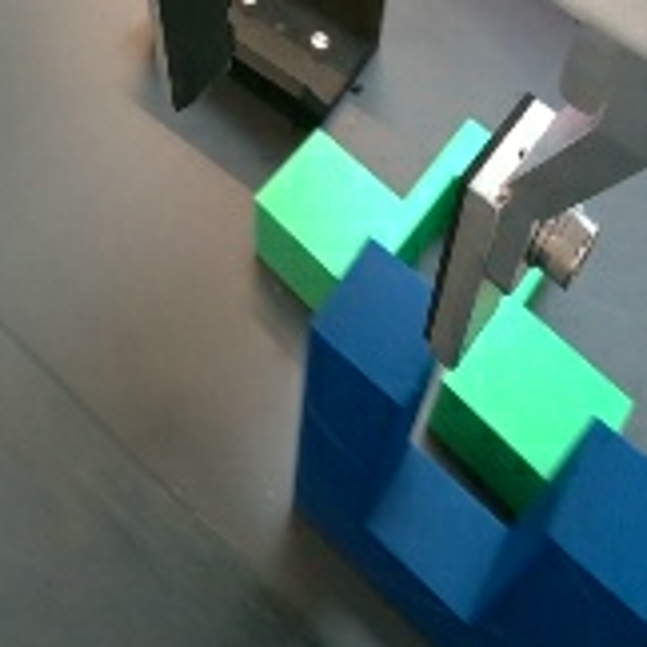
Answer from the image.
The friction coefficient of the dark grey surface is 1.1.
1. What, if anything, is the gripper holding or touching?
One gripper finger reaches down among the green and blue pieces, but it isn't clear from this view whether it is touching or holding any of them.
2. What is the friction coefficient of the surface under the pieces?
The friction coefficient of the surface is 1.1.
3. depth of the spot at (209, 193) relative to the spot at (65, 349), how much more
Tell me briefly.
Roughly 42 millimeters farther from the camera.
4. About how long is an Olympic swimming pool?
An Olympic swimming pool is 50 metres long.
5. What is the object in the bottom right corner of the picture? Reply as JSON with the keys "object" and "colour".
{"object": "blocky piece with a notch between raised ends", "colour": "blue"}
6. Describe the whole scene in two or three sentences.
Brightly coloured angular pieces stand on a dark grey surface, seen from above at an angle. Metal gripper parts reach in from the top and the right side of the view. A faint line runs across the surface at the lower left.
